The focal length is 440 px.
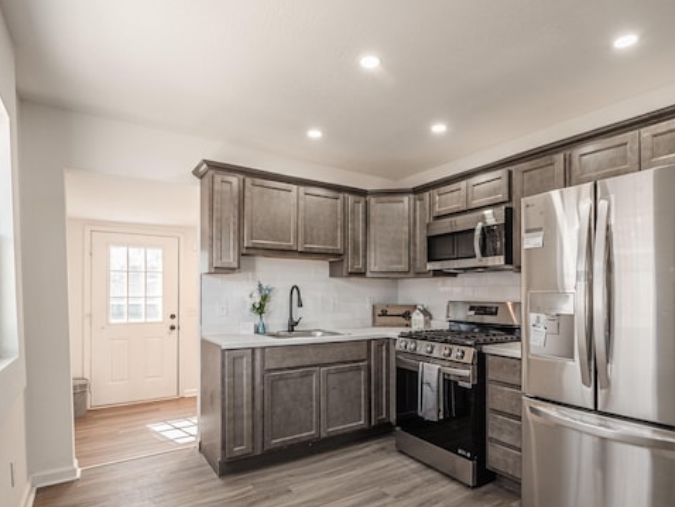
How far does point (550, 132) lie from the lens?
10.7 feet

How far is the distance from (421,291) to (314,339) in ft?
4.81

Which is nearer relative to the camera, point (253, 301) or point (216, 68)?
point (216, 68)

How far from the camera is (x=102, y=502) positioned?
9.01 feet

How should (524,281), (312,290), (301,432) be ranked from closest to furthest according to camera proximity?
1. (524,281)
2. (301,432)
3. (312,290)

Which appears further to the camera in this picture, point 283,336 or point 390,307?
point 390,307

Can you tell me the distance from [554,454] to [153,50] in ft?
9.64

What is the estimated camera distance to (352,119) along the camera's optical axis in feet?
10.6

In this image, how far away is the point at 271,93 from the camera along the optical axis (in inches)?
113

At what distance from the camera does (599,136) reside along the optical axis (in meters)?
2.58

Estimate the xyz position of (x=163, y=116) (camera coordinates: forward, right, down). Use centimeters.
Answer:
(331, -125, -98)

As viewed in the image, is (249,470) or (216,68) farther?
(249,470)

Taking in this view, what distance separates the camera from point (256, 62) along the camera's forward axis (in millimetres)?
2491

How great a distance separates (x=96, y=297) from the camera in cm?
515

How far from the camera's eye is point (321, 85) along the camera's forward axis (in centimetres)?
272

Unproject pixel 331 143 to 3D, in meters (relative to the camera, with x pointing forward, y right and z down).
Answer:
(3.75, -0.04, -0.92)

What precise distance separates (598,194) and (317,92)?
1.74m

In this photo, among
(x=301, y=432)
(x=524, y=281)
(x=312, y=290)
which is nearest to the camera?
(x=524, y=281)

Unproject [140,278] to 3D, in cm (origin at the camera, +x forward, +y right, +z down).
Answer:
(540, -234, 32)

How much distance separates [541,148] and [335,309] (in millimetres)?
2360

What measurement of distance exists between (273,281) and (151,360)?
237cm

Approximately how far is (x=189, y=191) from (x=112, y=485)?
2251mm

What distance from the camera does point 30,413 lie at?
3.01 m
